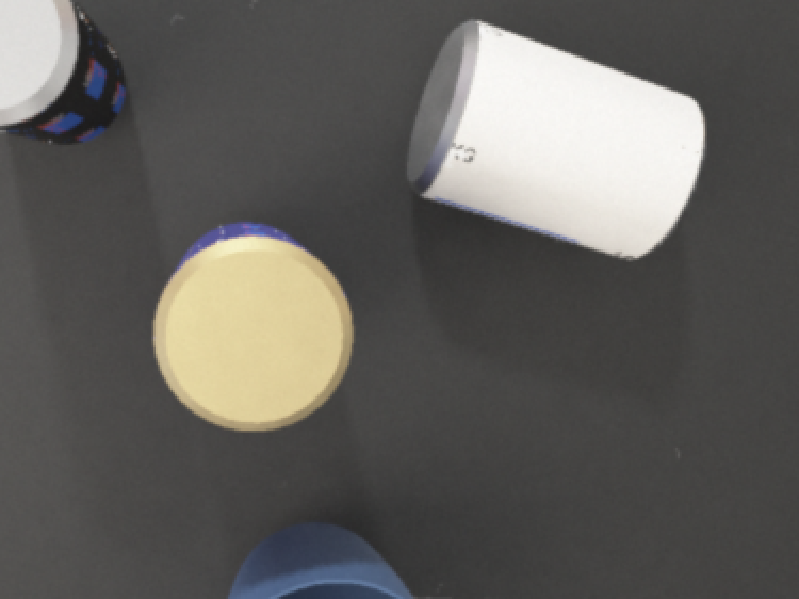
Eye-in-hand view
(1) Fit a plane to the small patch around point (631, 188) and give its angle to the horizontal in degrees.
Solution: 18 degrees.
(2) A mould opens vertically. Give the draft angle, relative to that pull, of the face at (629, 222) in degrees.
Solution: 49 degrees.
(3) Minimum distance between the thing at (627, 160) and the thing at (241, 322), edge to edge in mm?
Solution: 53 millimetres.
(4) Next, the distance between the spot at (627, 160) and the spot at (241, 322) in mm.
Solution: 171 millimetres.
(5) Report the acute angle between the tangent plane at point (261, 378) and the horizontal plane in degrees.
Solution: 0 degrees.
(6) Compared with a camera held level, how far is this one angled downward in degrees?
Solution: 77 degrees.
